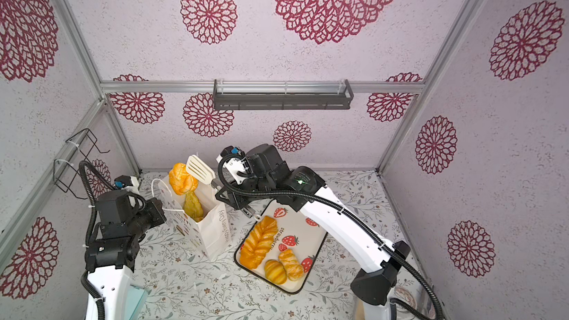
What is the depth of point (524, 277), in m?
0.641
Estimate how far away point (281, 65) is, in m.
0.905
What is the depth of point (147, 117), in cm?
106.2
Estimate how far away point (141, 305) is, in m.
0.843
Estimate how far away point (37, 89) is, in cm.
68.7
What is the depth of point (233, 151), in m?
0.616
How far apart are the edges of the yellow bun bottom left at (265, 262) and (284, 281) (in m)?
0.089
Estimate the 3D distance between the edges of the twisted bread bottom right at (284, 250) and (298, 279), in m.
0.111
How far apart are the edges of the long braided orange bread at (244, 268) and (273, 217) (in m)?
0.226
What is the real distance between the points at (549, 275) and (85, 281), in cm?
97.8
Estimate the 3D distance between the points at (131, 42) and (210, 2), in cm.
29.3
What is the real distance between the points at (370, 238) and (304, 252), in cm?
49.3
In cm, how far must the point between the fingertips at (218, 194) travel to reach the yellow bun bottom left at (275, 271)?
35.5
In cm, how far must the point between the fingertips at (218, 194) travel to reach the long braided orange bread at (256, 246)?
33.2
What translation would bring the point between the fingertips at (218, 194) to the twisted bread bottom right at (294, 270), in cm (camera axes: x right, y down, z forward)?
23.9, 26.0, 17.5
